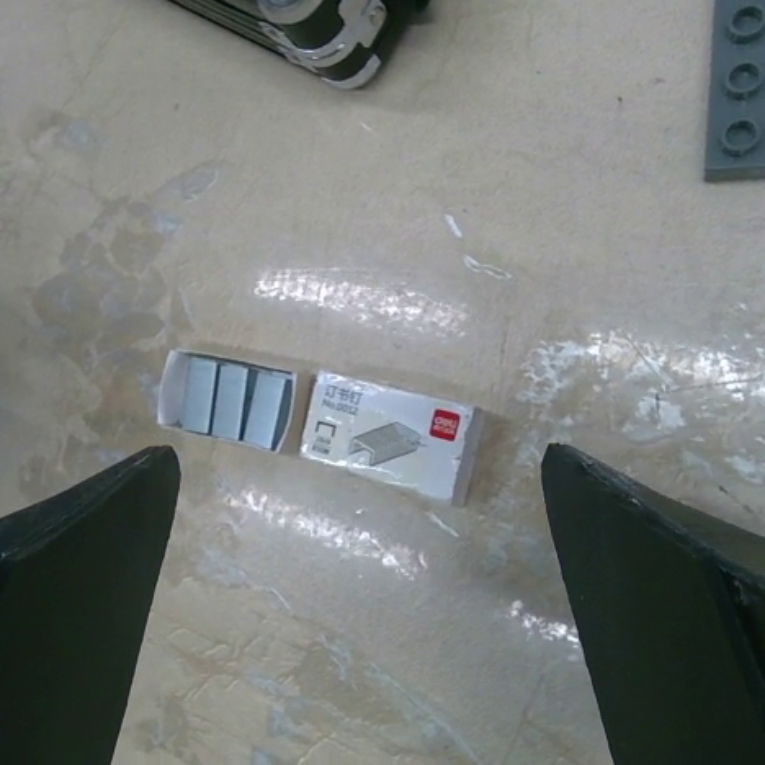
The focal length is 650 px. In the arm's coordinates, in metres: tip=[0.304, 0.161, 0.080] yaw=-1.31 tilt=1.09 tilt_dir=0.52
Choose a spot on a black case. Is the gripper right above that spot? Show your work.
Black case: at (334, 28)
Going straight down, the gripper lands at: (432, 464)
Offset right in the image ≈ -0.018 m
Offset up in the image ≈ 0.133 m
Image right, in the arm's axes = (cos(yaw), sin(yaw)) = (cos(-1.31), sin(-1.31)) = (0.258, -0.966)
Image up, in the arm's axes = (-sin(yaw), cos(yaw)) = (0.966, 0.258)
Move = offset right * image right + offset up * image up = -0.018 * (0.258, -0.966) + 0.133 * (0.966, 0.258) = (0.124, 0.052) m
New position = tip + move = (0.304, 0.161) + (0.124, 0.052) = (0.428, 0.213) m
Distance to move = sqrt(0.124^2 + 0.052^2) = 0.134 m
Lined up (within 0.02 m)? 0.134 >= 0.02, so no
